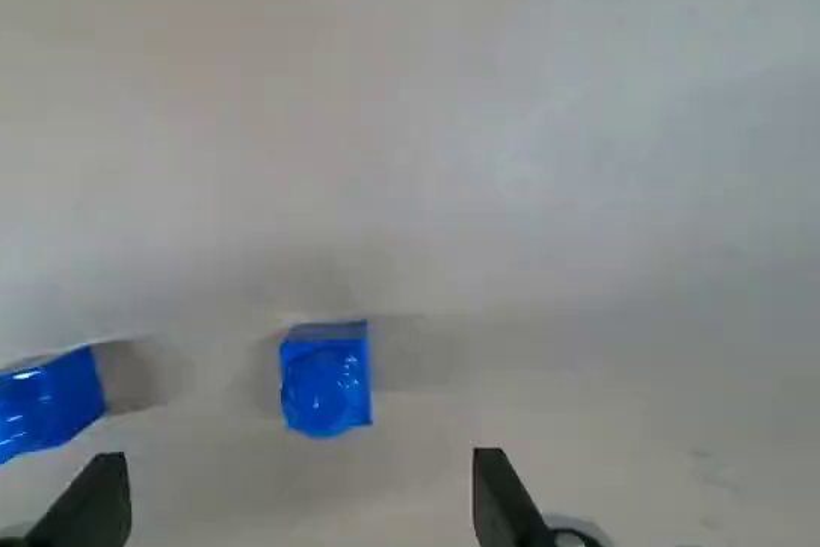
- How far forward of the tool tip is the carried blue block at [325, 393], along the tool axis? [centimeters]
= 6.4
